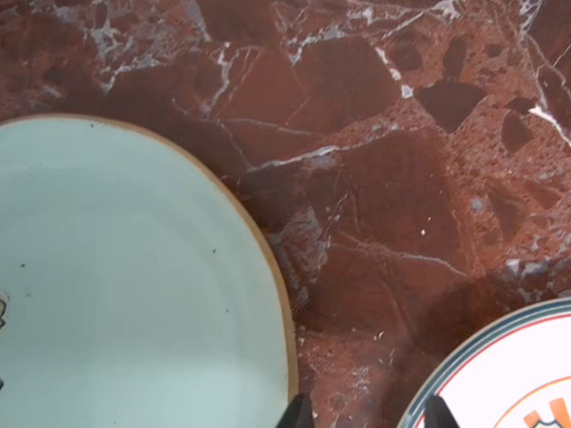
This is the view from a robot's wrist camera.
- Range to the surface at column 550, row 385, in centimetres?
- Estimated at 13.2 cm.
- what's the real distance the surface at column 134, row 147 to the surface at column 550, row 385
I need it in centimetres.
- 19.3 cm or so.
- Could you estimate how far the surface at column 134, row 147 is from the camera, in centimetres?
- Roughly 16.3 cm from the viewpoint.
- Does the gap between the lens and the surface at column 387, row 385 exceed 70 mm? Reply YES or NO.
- YES.
